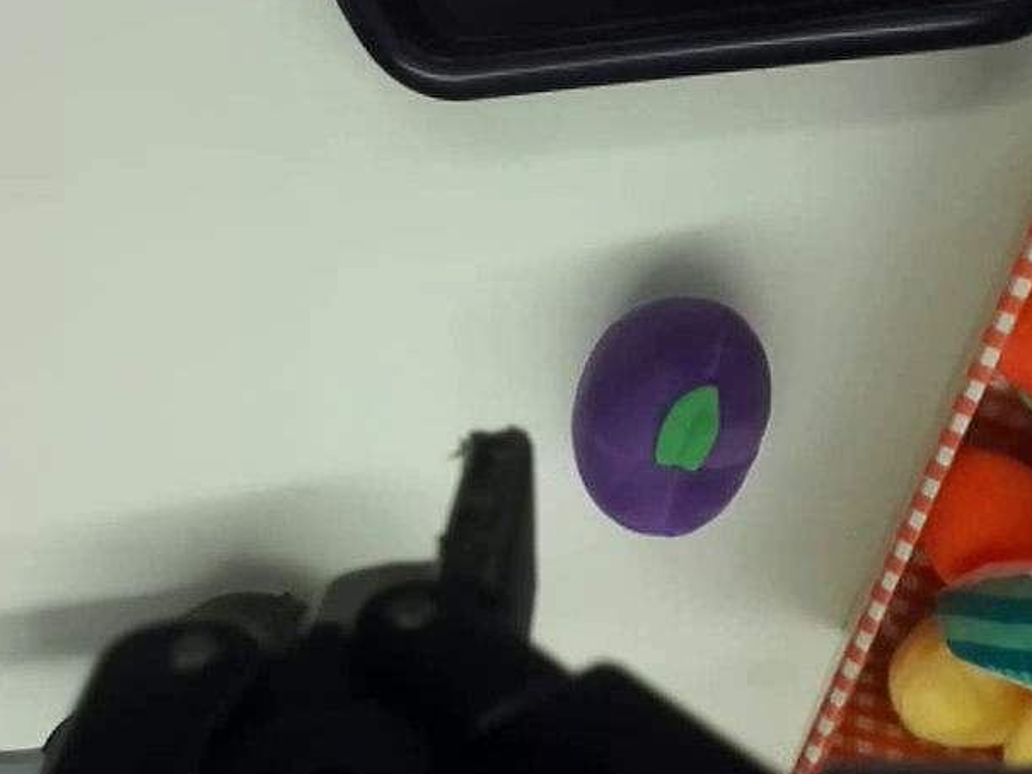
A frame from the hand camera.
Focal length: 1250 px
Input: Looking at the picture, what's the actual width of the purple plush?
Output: 6.2 cm
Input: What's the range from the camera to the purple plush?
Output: 39.7 cm
